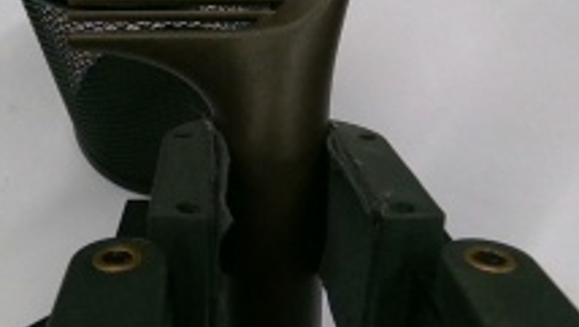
Along the camera's viewing axis, pixel <385, 287> is 8 centimeters out.
Pixel <453, 268> has a depth from the camera of 7 centimeters.
The 3D distance between pixel <385, 287> and pixel <231, 287> comes to 3 centimeters.
Between pixel <239, 12> and pixel <98, 185>, the one that comes first in depth is pixel <239, 12>.
Looking through the camera, pixel <507, 185> is about 23 centimeters away.
